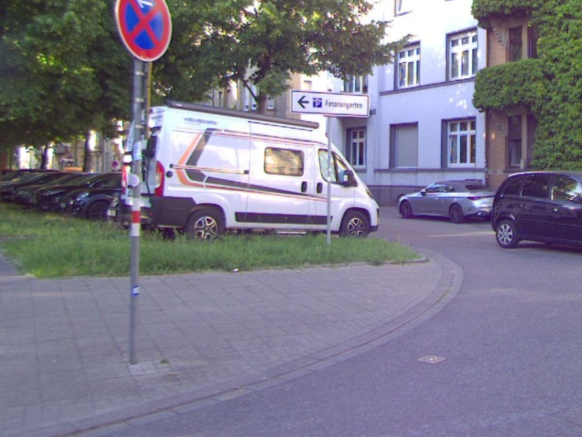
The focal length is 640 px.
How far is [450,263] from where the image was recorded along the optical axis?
1073cm

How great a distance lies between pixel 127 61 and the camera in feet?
17.6

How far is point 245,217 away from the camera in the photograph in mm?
13163

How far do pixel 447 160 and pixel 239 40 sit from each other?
13604 mm

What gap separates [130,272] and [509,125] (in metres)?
18.7

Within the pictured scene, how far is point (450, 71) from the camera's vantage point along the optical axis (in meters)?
27.7

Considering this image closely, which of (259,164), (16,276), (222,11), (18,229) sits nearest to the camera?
(16,276)

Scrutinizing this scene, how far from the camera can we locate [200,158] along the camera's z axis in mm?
12512

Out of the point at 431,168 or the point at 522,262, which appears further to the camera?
the point at 431,168

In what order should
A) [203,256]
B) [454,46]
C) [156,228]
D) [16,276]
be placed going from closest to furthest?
[16,276]
[203,256]
[156,228]
[454,46]

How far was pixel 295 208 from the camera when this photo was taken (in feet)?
44.6

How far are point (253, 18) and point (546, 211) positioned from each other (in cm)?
874

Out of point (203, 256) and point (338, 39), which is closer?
point (203, 256)

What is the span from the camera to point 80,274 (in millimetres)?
9112

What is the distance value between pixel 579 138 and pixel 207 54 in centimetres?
1245

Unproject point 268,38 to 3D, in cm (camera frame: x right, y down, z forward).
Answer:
(-65, -514, 1927)

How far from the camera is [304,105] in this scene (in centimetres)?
1146

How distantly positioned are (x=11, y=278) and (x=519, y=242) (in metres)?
9.32

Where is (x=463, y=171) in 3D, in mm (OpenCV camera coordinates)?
(7295, -1873, 26625)

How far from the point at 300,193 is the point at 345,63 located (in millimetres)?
5768

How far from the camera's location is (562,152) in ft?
69.3

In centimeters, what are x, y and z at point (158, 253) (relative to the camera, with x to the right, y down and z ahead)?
(-185, 46, 988)

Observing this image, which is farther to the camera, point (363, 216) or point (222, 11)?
point (222, 11)
